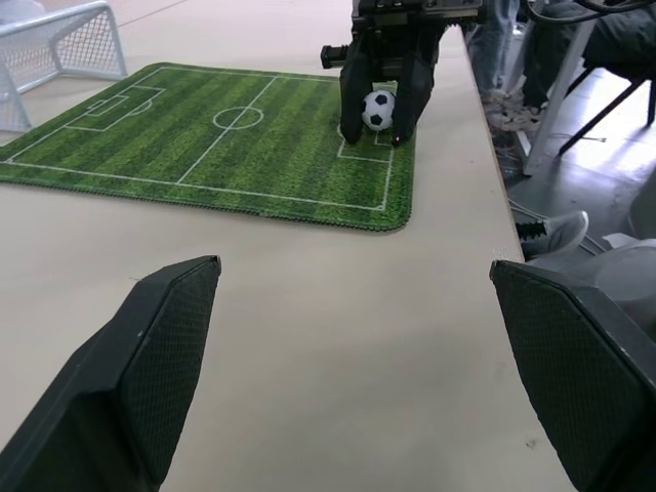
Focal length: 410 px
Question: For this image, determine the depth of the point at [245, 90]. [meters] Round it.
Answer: 0.31m, roughly.

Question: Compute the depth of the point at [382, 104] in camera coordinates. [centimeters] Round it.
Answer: Roughly 22cm from the viewpoint.

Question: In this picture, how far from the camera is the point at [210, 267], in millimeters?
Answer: Roughly 99mm from the viewpoint.

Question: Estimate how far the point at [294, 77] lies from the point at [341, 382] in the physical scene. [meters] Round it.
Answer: Approximately 0.28m.

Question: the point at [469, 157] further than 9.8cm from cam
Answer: Yes

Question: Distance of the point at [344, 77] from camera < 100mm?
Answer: No

